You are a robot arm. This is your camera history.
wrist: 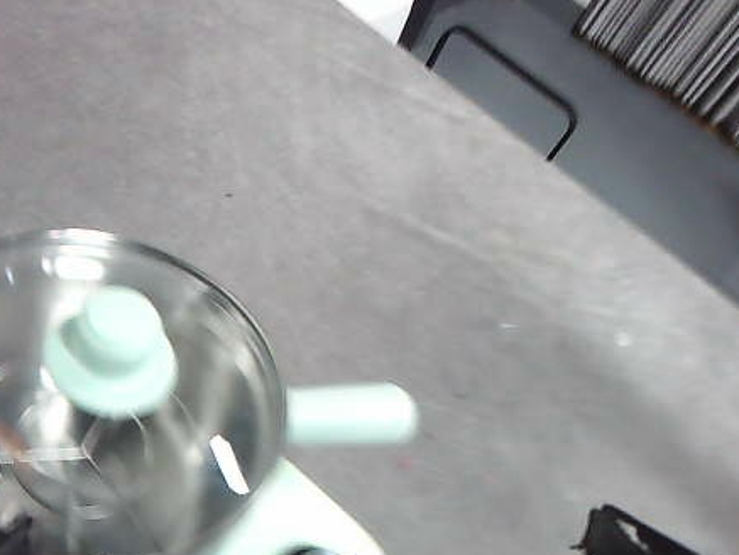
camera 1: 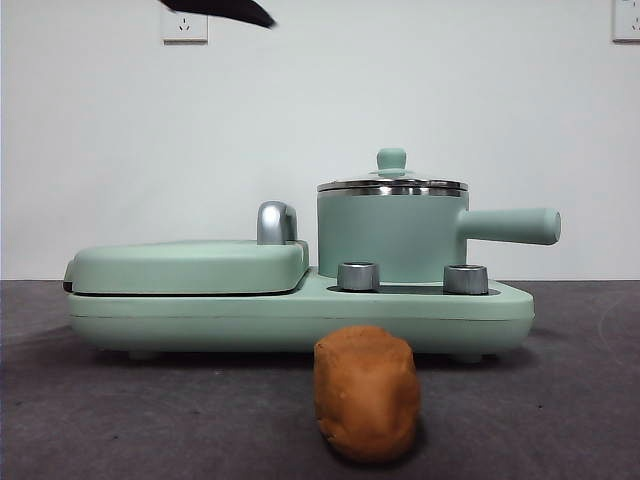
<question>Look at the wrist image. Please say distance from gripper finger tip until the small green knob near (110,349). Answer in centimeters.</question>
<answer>17.4</answer>
